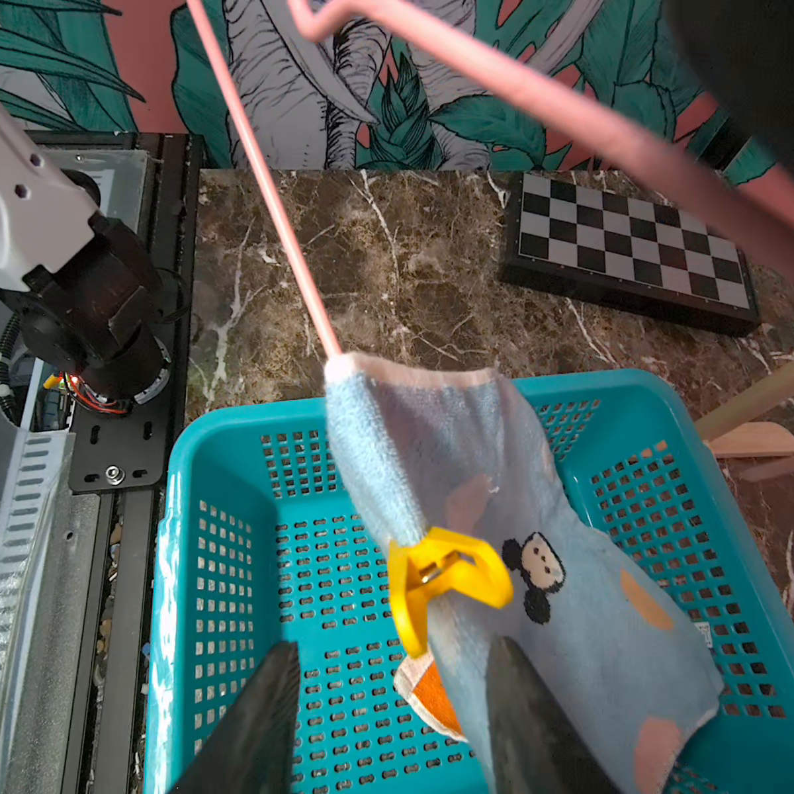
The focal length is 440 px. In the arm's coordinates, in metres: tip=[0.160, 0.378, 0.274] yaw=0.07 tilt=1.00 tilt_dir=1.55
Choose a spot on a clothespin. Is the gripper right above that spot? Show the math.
Clothespin: at (445, 571)
Going straight down, the gripper lands at: (337, 677)
Error right in the picture ≈ 0.016 m
Error up in the picture ≈ 0.020 m
Picture right, in the arm's axes = (cos(yaw), sin(yaw)) = (cos(0.07), sin(0.07)) = (0.998, 0.070)
Picture up, in the arm's axes = (-sin(yaw), cos(yaw)) = (-0.070, 0.998)
Move = error right × picture right + error up × picture up = 0.016 × (0.998, 0.070) + 0.020 × (-0.070, 0.998) = (0.015, 0.021) m
Goal = tip + move = (0.160, 0.378) + (0.015, 0.021) = (0.175, 0.399) m
Length of the move = √(0.015² + 0.021²) = 0.026 m
Lined up (within 0.02 m)? 0.026 ≥ 0.02, so no
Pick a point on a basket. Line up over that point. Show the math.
Basket: at (210, 441)
Going straight down, the gripper lands at: (337, 677)
Error right in the picture ≈ -0.090 m
Error up in the picture ≈ 0.117 m
Picture right, in the arm's axes = (cos(yaw), sin(yaw)) = (cos(0.07), sin(0.07)) = (0.998, 0.070)
Picture up, in the arm's axes = (-sin(yaw), cos(yaw)) = (-0.070, 0.998)
Move = error right × picture right + error up × picture up = -0.090 × (0.998, 0.070) + 0.117 × (-0.070, 0.998) = (-0.098, 0.110) m
Goal = tip + move = (0.160, 0.378) + (-0.098, 0.110) = (0.062, 0.488) m
Length of the move = √((-0.098)² + 0.110²) = 0.147 m
Already lined up (within 0.02 m)? 0.147 ≥ 0.02, so no
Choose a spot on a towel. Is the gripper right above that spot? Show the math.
Towel: at (582, 639)
Going straight down, the gripper lands at: (337, 677)
Error right in the picture ≈ 0.140 m
Error up in the picture ≈ 0.019 m
Picture right, in the arm's axes = (cos(yaw), sin(yaw)) = (cos(0.07), sin(0.07)) = (0.998, 0.070)
Picture up, in the arm's axes = (-sin(yaw), cos(yaw)) = (-0.070, 0.998)
Move = error right × picture right + error up × picture up = 0.140 × (0.998, 0.070) + 0.019 × (-0.070, 0.998) = (0.138, 0.029) m
Goal = tip + move = (0.160, 0.378) + (0.138, 0.029) = (0.298, 0.407) m
Length of the move = √(0.138² + 0.029²) = 0.141 m
Lined up (within 0.02 m)? 0.141 ≥ 0.02, so no
